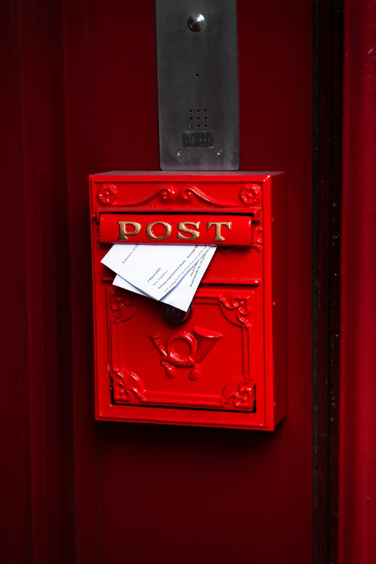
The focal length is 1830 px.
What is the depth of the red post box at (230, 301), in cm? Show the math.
Edge pixels: (188, 171), (186, 425)
Physical size ≈ 30.0 cm
Size in pixels = √((188 − 186)² + (425 − 171)²) = 254 px
Distance = focal length × physical size / size in pixels = 1830 × 30.0 / 254 = 216.1 cm
